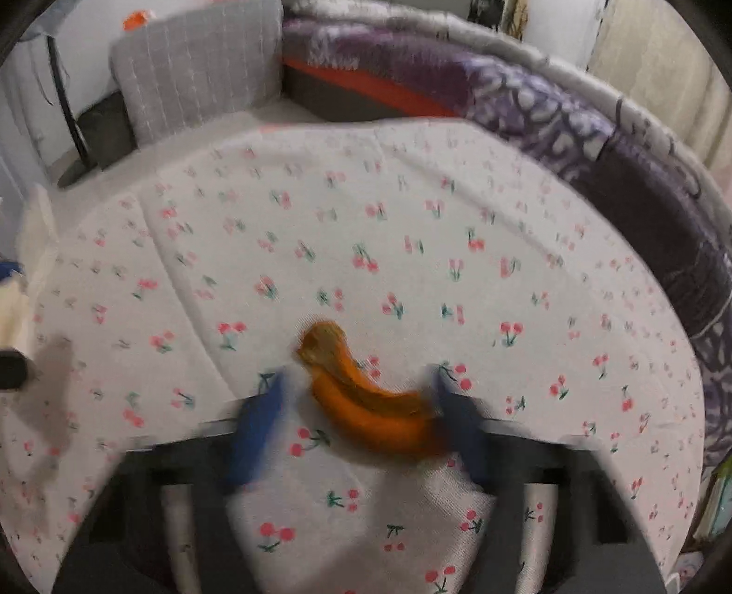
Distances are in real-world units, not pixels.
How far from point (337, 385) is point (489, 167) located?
25.4cm

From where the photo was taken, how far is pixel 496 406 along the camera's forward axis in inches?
4.90

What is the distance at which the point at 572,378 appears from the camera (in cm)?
13.2

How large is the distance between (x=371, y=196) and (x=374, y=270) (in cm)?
6.7

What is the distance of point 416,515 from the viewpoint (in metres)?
0.096

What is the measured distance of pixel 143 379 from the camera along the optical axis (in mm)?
114

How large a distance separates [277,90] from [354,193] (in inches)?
45.06

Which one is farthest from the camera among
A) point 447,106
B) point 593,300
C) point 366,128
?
point 447,106

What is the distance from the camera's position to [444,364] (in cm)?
13.5

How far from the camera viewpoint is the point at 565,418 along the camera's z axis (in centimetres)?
12.1

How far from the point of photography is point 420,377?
0.131 metres

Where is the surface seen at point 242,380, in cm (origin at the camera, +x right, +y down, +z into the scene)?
(-5.8, 4.0, 12.3)

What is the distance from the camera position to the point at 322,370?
0.116m

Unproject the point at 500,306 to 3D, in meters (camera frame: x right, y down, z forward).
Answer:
(0.079, 0.005, 0.155)

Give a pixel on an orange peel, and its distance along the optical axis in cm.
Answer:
(364,398), 10.6 cm

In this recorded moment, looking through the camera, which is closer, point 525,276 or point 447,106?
point 525,276

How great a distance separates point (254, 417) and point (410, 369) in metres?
0.077

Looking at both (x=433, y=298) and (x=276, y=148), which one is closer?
(x=433, y=298)
